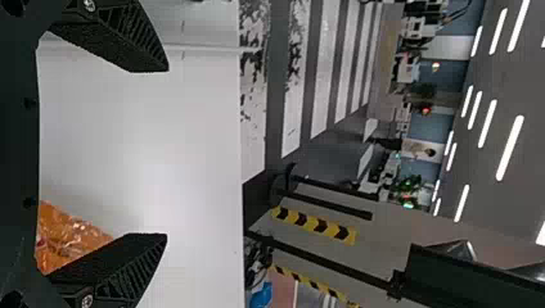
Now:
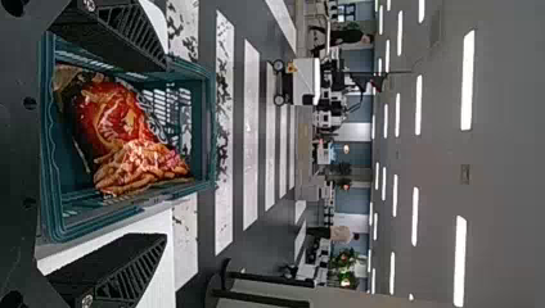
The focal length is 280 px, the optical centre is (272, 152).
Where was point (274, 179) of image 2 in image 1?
[347, 91]
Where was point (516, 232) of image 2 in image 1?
out of view
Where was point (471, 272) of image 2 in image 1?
out of view
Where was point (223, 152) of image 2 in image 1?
[296, 50]
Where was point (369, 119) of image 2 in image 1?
[472, 32]
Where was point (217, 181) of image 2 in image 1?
[288, 82]
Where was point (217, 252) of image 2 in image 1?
[284, 155]
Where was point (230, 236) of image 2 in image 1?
[297, 142]
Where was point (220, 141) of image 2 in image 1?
[294, 38]
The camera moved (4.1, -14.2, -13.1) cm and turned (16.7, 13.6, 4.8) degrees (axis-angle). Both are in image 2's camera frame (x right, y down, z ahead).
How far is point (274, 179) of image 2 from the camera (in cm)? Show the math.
Same point in image 1: (347, 91)
Lens distortion: small
Corrected for the turn = (347, 91) rotated by (-16.7, -13.6, -4.8) degrees = (276, 171)
Disparity in y = 171 − 179 = -8 px, too small to triangulate
Depth by eye ≈ 468.5 cm
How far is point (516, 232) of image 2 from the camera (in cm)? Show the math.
Same point in image 1: out of view, so can't triangulate
Depth by eye ≈ 257.0 cm
